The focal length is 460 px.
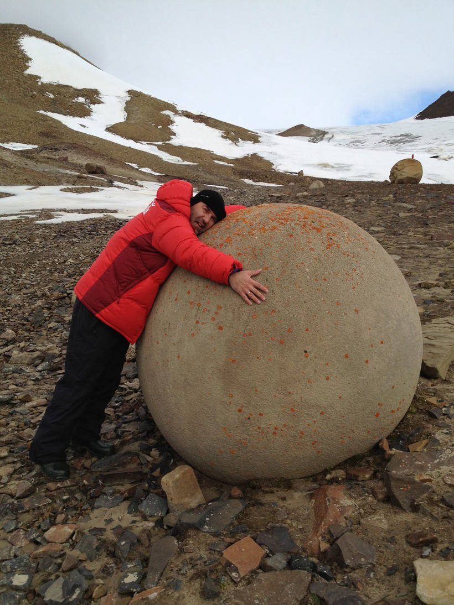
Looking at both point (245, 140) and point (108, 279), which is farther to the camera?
point (245, 140)

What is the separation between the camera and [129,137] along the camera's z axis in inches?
1598

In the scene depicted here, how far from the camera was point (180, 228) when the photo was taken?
3.02m

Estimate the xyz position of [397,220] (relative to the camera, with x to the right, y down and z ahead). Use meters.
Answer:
(4.10, -1.97, 11.09)

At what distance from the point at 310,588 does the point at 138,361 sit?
1.83m

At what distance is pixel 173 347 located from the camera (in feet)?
9.73

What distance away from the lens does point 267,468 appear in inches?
114

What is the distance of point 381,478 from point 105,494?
1847 millimetres

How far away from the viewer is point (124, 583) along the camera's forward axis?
2426 mm

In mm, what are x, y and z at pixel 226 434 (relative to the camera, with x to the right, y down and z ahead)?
(-2, 814, 2848)

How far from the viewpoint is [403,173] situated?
1680 centimetres

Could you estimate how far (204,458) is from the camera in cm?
303

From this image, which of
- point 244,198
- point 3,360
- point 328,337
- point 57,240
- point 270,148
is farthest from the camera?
point 270,148

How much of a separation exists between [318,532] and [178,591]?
2.63ft

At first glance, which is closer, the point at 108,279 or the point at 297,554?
the point at 297,554

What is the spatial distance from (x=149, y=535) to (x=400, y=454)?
164cm

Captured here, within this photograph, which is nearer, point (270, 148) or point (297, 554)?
point (297, 554)

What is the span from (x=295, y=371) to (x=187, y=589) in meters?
1.25

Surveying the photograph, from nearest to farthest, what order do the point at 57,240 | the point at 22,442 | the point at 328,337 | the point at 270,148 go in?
the point at 328,337, the point at 22,442, the point at 57,240, the point at 270,148

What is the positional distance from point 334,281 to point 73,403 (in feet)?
6.65

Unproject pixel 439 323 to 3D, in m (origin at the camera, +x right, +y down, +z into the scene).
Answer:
(2.29, 0.22, 4.98)

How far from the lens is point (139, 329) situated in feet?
10.7

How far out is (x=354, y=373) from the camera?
275 centimetres
